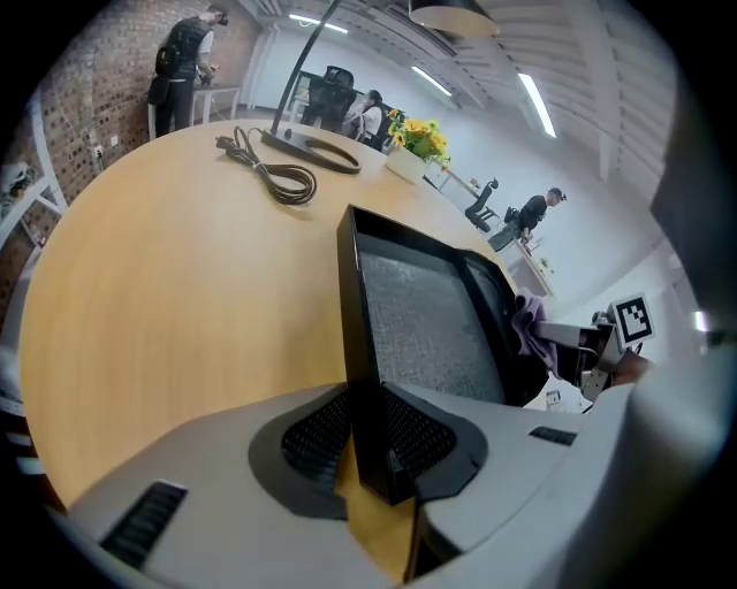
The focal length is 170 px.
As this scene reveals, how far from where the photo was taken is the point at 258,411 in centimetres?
6.2

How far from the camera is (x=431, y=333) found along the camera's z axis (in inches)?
6.05

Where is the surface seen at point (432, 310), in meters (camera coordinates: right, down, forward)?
(0.065, 0.018, 0.169)

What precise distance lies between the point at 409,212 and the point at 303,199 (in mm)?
218

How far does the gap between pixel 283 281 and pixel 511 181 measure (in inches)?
164.92

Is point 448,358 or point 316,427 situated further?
point 448,358

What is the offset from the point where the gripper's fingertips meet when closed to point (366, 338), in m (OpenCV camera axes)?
(-0.009, -0.023, 0.002)

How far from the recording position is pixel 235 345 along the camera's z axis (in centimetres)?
8.9

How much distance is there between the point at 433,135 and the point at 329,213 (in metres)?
0.420

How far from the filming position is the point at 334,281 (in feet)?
0.488

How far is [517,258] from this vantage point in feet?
7.509

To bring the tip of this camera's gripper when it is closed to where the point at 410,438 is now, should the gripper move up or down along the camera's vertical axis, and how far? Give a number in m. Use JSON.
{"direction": "down", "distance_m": 0.022}

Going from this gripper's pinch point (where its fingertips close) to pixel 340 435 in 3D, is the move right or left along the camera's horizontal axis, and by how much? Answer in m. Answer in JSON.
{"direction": "left", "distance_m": 0.025}

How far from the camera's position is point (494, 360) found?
171mm

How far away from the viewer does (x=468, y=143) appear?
292.1cm

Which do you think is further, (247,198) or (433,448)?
(247,198)

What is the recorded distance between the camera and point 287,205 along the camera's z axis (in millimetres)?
174

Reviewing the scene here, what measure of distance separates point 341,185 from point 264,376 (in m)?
0.277

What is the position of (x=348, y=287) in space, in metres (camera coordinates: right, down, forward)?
(-0.016, -0.004, 0.139)

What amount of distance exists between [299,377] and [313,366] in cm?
1.2

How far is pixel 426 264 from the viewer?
21.2 cm

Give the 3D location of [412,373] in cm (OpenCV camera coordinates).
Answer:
(3.6, 6.6, 13.1)

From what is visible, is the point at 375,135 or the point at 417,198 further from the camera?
the point at 375,135

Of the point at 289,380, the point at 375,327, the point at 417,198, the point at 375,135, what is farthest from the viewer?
the point at 375,135

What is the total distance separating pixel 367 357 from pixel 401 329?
0.157ft

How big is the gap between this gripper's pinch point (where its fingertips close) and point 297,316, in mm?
68

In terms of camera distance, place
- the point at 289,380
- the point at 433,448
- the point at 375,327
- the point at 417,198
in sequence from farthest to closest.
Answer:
the point at 417,198 > the point at 375,327 > the point at 289,380 > the point at 433,448
